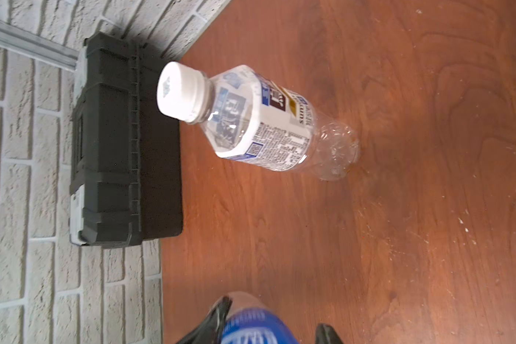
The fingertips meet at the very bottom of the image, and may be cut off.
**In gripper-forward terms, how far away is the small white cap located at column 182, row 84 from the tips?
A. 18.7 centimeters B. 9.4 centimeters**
B. 9.4 centimeters

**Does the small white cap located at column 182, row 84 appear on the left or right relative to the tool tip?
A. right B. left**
B. left

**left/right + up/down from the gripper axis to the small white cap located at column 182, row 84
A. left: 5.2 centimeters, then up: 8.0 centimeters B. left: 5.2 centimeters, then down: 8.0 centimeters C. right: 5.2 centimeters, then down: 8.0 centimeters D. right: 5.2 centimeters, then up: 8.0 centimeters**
A. left: 5.2 centimeters, then up: 8.0 centimeters

